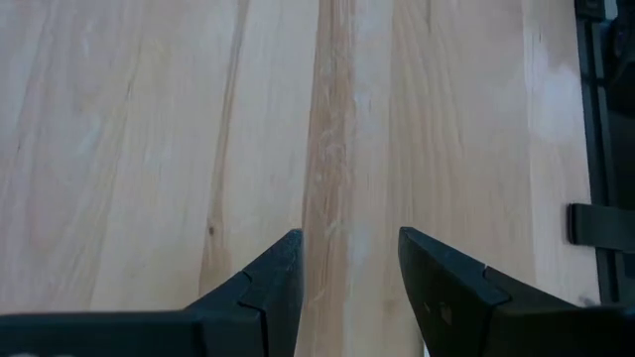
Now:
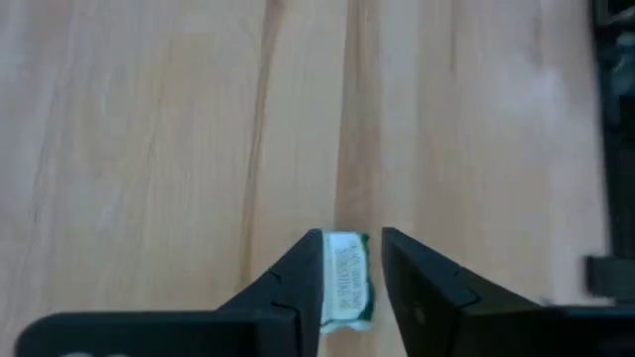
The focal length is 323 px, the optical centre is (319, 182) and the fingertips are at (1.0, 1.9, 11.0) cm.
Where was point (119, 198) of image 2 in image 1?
[98, 133]
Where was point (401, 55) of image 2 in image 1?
[376, 5]
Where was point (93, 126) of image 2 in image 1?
[76, 66]
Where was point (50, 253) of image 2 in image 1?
[31, 179]
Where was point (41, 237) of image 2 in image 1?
[23, 163]
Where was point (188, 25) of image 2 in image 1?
out of view
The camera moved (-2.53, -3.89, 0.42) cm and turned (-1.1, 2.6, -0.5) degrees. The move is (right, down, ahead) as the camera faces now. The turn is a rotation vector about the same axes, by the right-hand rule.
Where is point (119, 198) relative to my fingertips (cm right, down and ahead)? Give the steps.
In image 1: (98, 133)
Lens distortion: small
With the camera's turn undone = (98, 133) rotated by (1.1, -2.6, 0.5) degrees = (75, 123)
Parallax in y = 123 - 198 = -75 px
Pixels from centre = 123 - 182 = -59 px
Depth = (focal length * move down - pixels from centre * move ahead) / parallax = (323 * (-3.89) - (-59) * 0.42) / (-75) = (-1256.47 - (-24.78)) / (-75) = -1231.69 / (-75) = 16.4 cm
Right of the camera ~ -10.3 cm
Down from the camera ~ 0.9 cm
Offset = (right, down, depth) - fingertips = (-10.3, 0.9, 16.4) - (1.0, 1.9, 11.0) = (-11.3, -1.0, 5.4) cm
Between the fingers? no
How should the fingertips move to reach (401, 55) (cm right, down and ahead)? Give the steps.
In image 1: (376, 5)
Lens distortion: small
With the camera's turn undone = (376, 5) rotated by (1.1, -2.6, 0.5) degrees = (363, -1)
Parallax in y = -1 - 55 = -56 px
Pixels from centre = -1 - 182 = -183 px
Depth = (focal length * move down - pixels from centre * move ahead) / parallax = (323 * (-3.89) - (-183) * 0.42) / (-56) = (-1256.47 - (-76.86)) / (-56) = -1179.61 / (-56) = 21.1 cm
Right of the camera = (x - centre x) * depth / focal length = (401 - 319) * 21.1 / 323 = 5.4 cm
Down from the camera = (y - centre y) * depth / focal length = (55 - 182) * 21.1 / 323 = -8.3 cm
Offset = (right, down, depth) - fingertips = (5.4, -8.3, 21.1) - (1.0, 1.9, 11.0) = (4.4, -10.2, 10.1) cm
Between the fingers? no
